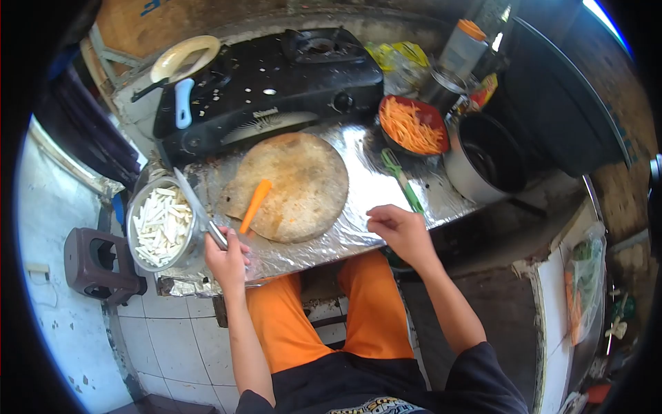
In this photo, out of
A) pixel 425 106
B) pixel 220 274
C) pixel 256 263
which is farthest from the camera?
pixel 425 106

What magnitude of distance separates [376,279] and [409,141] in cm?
32.3

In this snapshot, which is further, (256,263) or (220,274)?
(256,263)

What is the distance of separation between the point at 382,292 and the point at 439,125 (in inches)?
17.17

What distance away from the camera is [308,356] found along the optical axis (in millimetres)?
367

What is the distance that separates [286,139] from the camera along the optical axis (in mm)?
441

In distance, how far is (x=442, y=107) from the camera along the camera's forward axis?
0.556 m

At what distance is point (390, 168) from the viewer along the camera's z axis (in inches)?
18.65

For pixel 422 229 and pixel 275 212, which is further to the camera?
pixel 275 212

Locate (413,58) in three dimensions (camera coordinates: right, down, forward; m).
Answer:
(0.275, -0.580, 0.637)

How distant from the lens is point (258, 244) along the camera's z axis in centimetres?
38.6

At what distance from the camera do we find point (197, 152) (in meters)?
0.382

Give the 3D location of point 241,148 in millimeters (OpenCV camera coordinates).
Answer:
(-242, -143, 451)

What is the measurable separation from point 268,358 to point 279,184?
0.370 metres

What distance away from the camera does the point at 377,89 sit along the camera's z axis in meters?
0.455

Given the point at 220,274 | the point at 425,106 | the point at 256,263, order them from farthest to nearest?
the point at 425,106 > the point at 256,263 > the point at 220,274

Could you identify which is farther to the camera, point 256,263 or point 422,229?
point 256,263

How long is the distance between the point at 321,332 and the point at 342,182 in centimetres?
79.8

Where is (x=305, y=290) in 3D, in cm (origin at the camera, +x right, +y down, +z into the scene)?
(-16.8, 37.0, 89.6)

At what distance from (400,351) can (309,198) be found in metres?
0.378

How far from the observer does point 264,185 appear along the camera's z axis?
1.290ft

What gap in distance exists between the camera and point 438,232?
1.128 meters

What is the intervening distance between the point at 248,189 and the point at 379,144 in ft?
1.067
